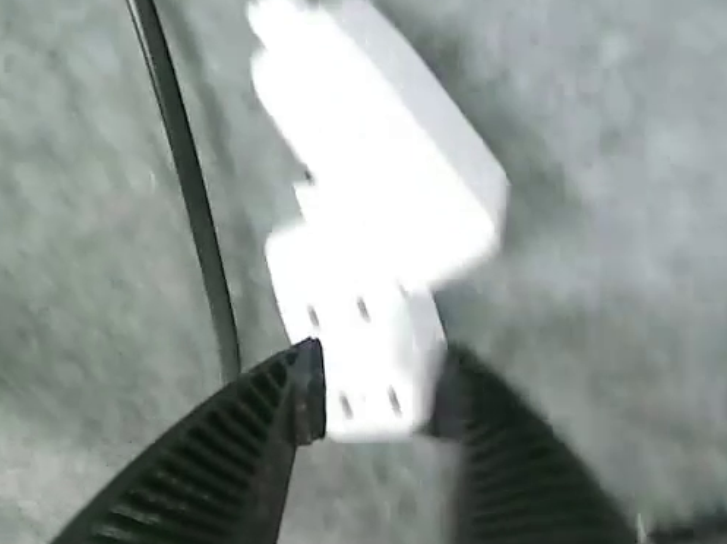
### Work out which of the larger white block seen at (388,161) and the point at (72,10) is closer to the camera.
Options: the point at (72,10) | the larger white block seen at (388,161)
the larger white block seen at (388,161)

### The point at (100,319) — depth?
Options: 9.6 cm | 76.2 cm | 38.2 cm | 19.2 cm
19.2 cm

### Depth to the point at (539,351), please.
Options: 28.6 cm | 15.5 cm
15.5 cm

